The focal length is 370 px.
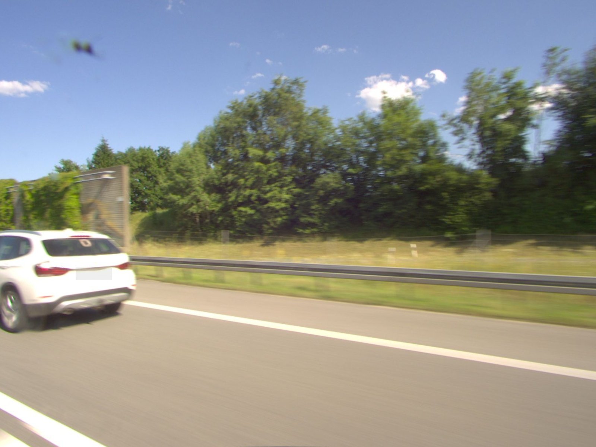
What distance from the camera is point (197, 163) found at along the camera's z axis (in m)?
42.4

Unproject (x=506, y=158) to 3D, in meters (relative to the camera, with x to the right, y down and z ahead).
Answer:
(16.98, -5.07, 30.84)

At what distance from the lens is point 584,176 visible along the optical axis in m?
27.6

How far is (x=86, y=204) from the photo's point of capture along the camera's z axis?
17.3m

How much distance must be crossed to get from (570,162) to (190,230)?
3807 centimetres

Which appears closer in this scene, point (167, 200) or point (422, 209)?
point (422, 209)

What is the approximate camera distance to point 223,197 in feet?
144

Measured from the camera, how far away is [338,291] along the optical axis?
8891 millimetres

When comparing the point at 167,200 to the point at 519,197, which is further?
the point at 167,200

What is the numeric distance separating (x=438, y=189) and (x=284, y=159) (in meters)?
18.5

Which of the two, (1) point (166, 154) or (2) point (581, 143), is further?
(1) point (166, 154)

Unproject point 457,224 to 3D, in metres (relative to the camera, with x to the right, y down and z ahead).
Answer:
(12.75, 0.09, 29.94)

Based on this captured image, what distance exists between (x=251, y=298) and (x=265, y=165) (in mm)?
32227

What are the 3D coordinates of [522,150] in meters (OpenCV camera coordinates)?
(17.97, -5.63, 30.38)

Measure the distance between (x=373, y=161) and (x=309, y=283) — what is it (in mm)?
25801

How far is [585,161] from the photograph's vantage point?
87.7 ft

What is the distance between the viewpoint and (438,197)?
3091 cm

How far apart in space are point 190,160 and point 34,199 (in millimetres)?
22051

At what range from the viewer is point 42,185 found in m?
18.3

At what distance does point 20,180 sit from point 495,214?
33.0 metres

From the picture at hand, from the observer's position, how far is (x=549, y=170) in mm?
27742

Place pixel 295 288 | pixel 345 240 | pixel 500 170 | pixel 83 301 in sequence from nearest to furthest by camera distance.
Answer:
pixel 83 301 → pixel 295 288 → pixel 500 170 → pixel 345 240

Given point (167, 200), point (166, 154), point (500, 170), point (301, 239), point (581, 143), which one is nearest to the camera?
point (581, 143)
